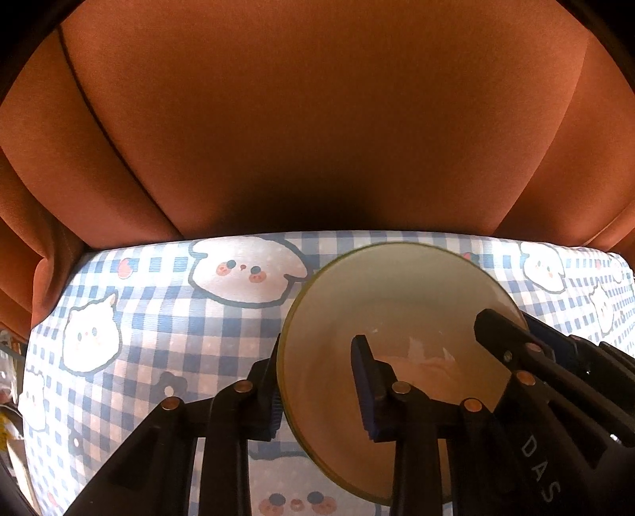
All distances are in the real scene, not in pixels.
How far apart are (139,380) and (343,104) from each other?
0.793ft

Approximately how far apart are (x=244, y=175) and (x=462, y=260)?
0.155 metres

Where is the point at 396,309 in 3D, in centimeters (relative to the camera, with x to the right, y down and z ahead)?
(4.3, 1.9, 13.4)

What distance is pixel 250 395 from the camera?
0.072 metres

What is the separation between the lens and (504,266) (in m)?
0.211

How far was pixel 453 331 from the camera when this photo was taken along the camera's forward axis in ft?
0.410

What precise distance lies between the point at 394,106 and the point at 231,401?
0.168 metres

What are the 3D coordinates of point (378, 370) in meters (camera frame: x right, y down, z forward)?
(0.021, 0.034, 0.083)

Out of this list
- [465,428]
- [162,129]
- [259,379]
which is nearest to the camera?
[465,428]

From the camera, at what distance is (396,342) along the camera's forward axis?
134 mm

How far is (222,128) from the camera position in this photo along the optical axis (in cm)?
12.3

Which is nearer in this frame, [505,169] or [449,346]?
[449,346]

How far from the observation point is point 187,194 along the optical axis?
0.552 ft

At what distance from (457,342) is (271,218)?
0.568ft

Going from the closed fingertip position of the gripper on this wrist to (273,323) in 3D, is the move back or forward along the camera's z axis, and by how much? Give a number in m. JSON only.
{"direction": "forward", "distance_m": 0.044}

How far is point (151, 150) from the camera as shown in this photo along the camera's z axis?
0.122 meters

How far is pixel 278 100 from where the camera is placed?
112 mm

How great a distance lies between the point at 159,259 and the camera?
0.645 ft

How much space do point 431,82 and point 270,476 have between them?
262 millimetres

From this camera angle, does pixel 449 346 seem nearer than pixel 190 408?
No

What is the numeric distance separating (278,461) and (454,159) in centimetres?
24.6

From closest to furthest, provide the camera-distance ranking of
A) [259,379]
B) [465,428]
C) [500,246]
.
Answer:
[465,428]
[259,379]
[500,246]

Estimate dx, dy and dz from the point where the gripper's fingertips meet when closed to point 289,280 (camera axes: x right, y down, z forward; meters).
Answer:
(-0.024, -0.032, 0.064)

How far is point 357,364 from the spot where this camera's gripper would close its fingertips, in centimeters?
3.9

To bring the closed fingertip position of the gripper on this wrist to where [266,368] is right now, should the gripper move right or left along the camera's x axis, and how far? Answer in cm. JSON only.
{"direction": "left", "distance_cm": 2.0}

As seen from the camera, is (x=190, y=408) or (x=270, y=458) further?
(x=270, y=458)

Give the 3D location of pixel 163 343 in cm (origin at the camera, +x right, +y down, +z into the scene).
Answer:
(-12.4, 5.3, 15.9)
